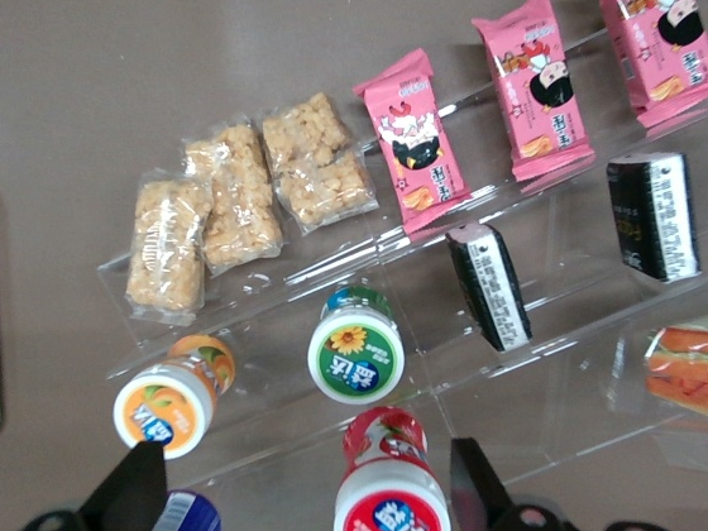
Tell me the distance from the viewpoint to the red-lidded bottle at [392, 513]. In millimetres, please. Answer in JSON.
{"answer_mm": 221}
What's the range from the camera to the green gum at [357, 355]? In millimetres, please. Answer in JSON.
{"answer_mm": 274}
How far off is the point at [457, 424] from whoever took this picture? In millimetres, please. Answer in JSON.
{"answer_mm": 458}
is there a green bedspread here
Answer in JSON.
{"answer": false}
